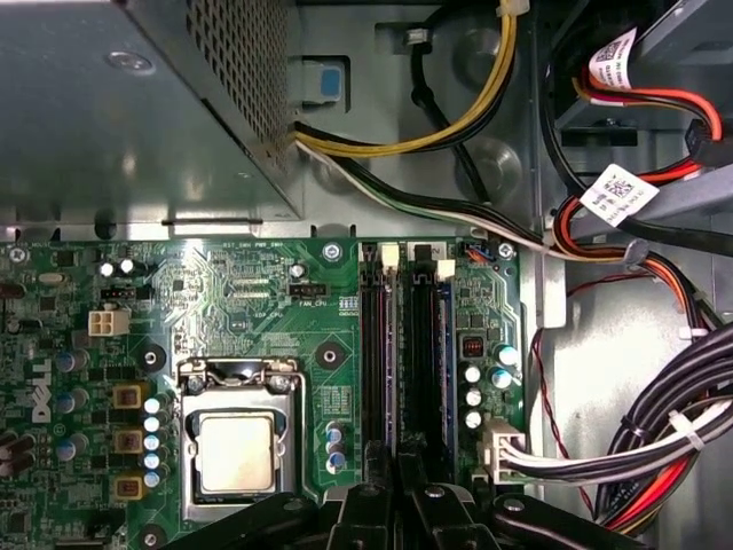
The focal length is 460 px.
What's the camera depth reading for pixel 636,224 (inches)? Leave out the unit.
5.0
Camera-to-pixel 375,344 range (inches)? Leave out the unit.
6.9
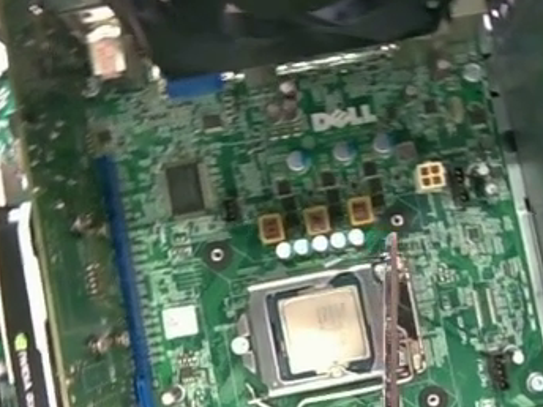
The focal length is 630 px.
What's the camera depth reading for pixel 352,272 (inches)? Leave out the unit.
9.8
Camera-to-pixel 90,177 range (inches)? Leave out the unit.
9.6
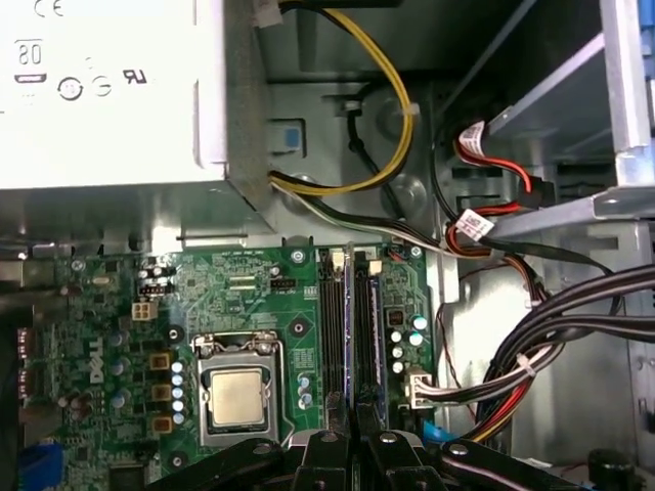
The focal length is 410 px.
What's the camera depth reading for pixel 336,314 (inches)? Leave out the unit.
9.5
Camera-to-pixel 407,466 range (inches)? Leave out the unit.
3.5
